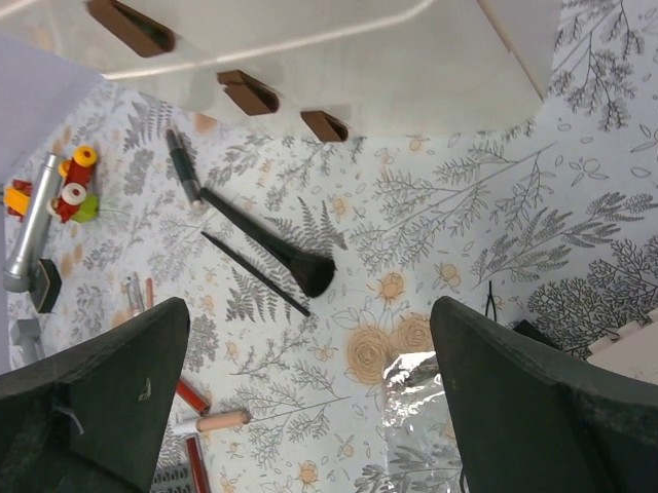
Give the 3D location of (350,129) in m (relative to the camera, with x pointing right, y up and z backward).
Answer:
(0.016, 0.089, -0.341)

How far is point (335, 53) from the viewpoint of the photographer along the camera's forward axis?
0.210 meters

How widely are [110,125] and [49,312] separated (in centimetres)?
31.2

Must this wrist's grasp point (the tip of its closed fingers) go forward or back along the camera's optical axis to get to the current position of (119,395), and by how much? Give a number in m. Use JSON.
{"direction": "back", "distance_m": 0.054}

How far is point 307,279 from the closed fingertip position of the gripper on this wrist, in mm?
213

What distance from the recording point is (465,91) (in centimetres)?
24.1

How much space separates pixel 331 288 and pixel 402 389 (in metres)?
0.097

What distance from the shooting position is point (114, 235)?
579 millimetres

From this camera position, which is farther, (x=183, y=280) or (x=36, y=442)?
(x=183, y=280)

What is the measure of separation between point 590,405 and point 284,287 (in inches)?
13.46

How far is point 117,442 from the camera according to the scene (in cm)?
9.3

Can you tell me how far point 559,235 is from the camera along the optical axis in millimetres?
273

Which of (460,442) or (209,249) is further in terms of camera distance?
(209,249)

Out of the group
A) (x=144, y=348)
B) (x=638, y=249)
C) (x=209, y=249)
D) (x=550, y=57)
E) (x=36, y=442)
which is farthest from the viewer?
(x=209, y=249)

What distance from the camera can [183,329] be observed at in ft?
0.471

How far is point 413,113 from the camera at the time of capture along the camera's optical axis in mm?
284

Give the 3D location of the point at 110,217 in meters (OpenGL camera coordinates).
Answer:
(-0.297, 0.040, -0.590)

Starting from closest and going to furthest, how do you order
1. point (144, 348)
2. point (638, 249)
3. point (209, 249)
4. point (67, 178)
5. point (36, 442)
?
point (36, 442)
point (144, 348)
point (638, 249)
point (209, 249)
point (67, 178)

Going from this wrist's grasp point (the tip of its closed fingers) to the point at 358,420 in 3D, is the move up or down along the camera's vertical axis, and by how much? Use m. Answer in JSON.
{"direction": "down", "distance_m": 0.114}

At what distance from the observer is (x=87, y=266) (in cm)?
61.5

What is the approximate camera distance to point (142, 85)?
308mm

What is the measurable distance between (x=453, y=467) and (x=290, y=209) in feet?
0.790

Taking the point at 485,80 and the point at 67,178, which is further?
the point at 67,178

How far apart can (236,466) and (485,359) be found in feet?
1.248

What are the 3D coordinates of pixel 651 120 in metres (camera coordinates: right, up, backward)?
(0.178, 0.070, -0.251)

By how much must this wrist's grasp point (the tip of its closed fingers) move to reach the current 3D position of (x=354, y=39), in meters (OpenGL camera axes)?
(0.018, 0.110, -0.045)

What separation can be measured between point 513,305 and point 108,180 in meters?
0.542
